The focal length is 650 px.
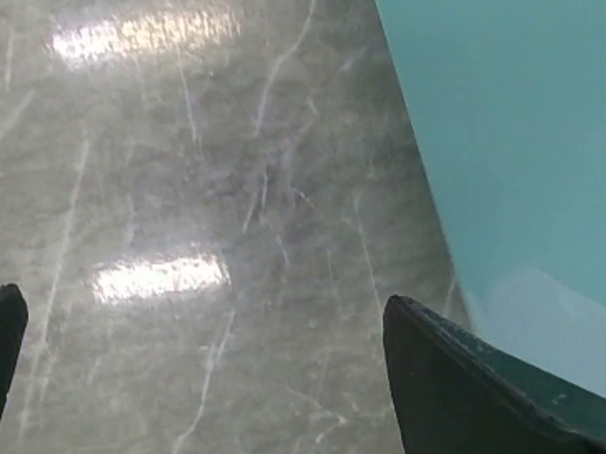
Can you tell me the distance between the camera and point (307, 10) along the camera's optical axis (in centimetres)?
35.6

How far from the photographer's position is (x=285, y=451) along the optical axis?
0.418m

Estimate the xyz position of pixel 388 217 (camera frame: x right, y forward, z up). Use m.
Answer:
(0.049, 0.390, 0.006)

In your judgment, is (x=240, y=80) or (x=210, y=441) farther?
(x=210, y=441)

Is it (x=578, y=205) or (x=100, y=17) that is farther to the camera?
(x=578, y=205)

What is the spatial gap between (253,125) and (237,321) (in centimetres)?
11.8

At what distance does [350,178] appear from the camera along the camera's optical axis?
1.252 ft

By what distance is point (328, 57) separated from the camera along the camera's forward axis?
14.32 inches

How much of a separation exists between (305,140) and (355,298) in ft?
0.330

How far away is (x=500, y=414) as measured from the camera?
0.090 metres

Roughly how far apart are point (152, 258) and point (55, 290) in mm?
61

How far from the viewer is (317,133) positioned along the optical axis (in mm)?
373

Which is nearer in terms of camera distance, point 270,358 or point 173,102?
point 173,102

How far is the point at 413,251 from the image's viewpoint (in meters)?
0.398

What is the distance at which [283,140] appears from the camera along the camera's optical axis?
1.217ft

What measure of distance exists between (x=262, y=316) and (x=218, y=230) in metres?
0.060

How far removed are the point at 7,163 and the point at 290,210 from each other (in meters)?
0.163

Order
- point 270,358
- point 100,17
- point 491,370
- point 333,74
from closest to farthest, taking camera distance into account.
1. point 491,370
2. point 100,17
3. point 333,74
4. point 270,358

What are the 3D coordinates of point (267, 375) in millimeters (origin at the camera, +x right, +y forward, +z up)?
(-23, 404, -92)

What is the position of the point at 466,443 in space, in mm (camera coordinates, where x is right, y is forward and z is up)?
(24, 101, -33)

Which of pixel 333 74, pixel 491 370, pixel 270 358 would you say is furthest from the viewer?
pixel 270 358

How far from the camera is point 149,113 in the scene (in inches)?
14.02

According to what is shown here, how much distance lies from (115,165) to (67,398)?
0.149 meters
